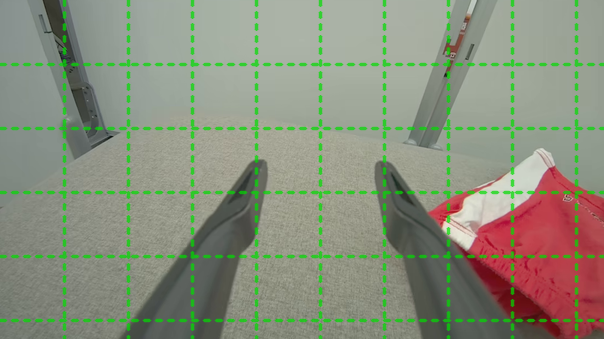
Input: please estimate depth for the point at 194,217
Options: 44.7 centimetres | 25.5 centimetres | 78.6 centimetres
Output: 25.5 centimetres
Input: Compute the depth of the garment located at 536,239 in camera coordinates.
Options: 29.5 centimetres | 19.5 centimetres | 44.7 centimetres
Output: 19.5 centimetres
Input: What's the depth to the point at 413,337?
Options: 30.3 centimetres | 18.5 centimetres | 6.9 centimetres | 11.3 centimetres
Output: 18.5 centimetres
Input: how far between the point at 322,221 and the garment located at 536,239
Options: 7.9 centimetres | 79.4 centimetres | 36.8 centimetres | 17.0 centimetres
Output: 17.0 centimetres
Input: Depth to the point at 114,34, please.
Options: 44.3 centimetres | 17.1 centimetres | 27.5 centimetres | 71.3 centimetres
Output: 71.3 centimetres
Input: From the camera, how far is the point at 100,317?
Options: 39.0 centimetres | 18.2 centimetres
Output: 18.2 centimetres
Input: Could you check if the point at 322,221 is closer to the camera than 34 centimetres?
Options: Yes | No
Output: Yes
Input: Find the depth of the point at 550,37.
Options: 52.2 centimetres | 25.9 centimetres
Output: 52.2 centimetres
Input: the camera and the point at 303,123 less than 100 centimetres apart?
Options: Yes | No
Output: Yes
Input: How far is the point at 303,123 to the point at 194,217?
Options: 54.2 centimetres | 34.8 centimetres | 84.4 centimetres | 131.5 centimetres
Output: 54.2 centimetres
